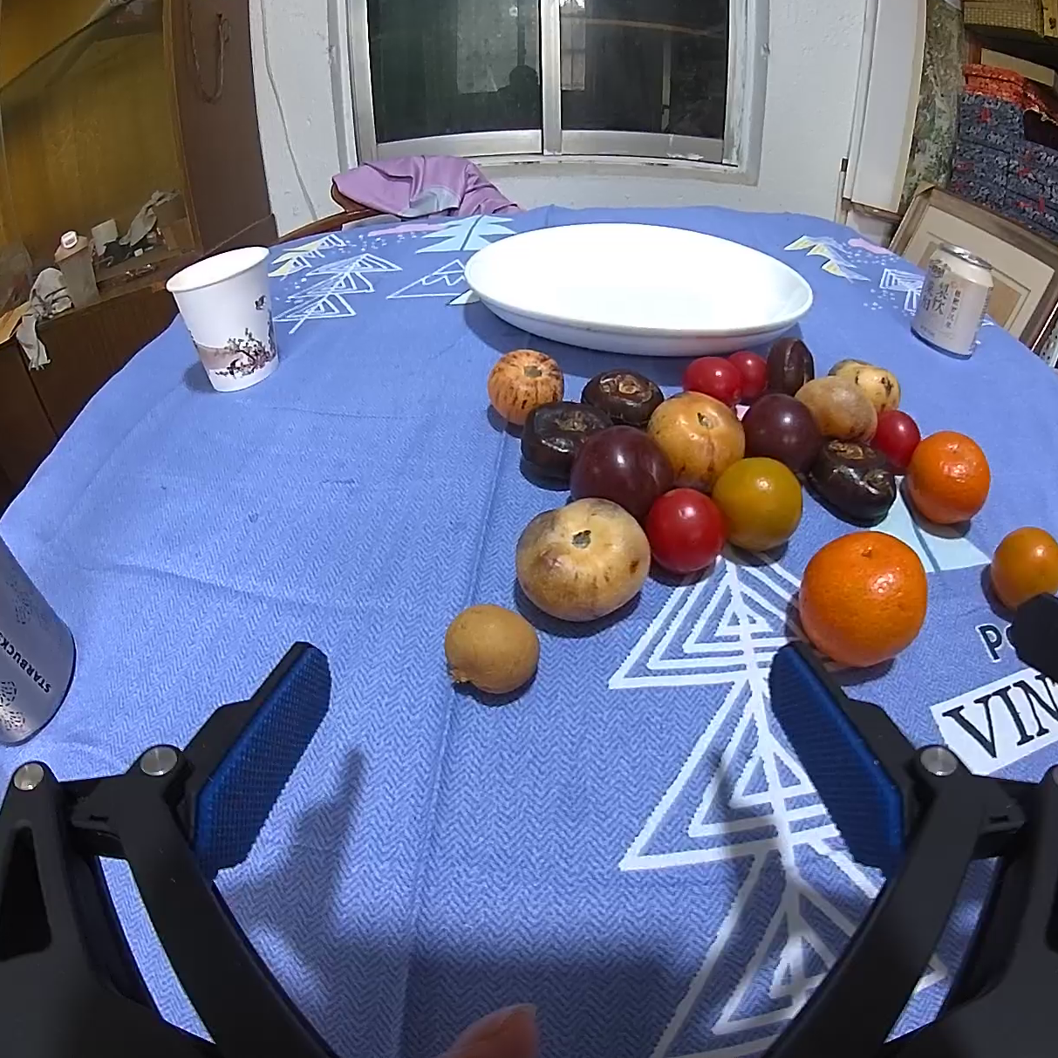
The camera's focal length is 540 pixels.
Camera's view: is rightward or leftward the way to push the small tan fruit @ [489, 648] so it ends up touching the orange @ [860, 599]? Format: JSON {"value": "rightward"}
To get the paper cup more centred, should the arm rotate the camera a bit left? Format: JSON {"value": "yes"}
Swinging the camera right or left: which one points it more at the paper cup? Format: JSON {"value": "left"}
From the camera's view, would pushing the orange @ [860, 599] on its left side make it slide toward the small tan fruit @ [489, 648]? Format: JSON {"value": "no"}
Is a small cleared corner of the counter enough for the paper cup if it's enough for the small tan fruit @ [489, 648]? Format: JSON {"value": "no"}
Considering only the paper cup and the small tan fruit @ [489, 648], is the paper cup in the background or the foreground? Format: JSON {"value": "the background"}
